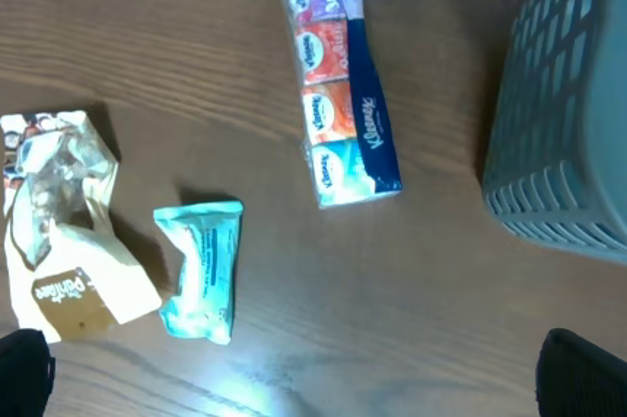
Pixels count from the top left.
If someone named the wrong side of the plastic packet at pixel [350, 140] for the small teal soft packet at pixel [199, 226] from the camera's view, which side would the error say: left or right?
right
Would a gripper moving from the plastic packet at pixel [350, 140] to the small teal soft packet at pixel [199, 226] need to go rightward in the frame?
no
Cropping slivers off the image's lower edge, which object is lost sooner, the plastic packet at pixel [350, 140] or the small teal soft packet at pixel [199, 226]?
the small teal soft packet
